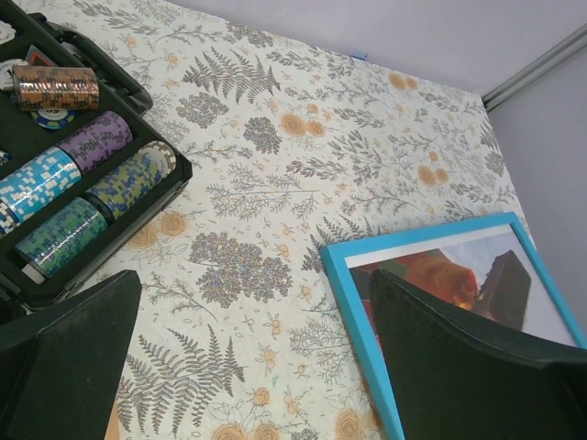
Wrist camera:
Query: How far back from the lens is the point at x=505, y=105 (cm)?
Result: It's 91.4 centimetres away.
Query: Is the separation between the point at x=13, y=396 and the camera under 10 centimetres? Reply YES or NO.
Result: YES
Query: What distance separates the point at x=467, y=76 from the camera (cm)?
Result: That's 85.5 centimetres.
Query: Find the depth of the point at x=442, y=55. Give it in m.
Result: 0.782 metres from the camera.
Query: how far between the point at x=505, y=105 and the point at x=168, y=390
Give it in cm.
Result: The distance is about 90.6 centimetres.
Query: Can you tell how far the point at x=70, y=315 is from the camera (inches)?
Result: About 3.5 inches.
